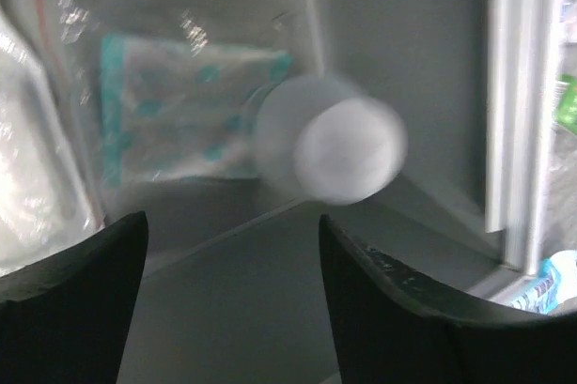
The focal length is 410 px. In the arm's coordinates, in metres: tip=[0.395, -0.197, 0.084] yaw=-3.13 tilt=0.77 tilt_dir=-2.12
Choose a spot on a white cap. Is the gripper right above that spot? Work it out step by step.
White cap: at (350, 143)
Going straight down, the gripper lands at: (179, 182)
Gap right in the image ≈ 0.052 m
Gap up in the image ≈ 0.026 m
Image right, in the arm's axes = (cos(yaw), sin(yaw)) = (cos(-3.13), sin(-3.13)) = (-1.000, -0.012)
Image up, in the arm's axes = (-sin(yaw), cos(yaw)) = (0.012, -1.000)
Move = gap right · image right + gap up · image up = 0.052 · (-1.000, -0.012) + 0.026 · (0.012, -1.000) = (-0.052, -0.027) m
New position = tip + move = (0.395, -0.197) + (-0.052, -0.027) = (0.343, -0.224) m
Distance to move = √((-0.052)² + (-0.027)²) = 0.059 m
Lined up (within 0.02 m)? 0.059 ≥ 0.02, so no
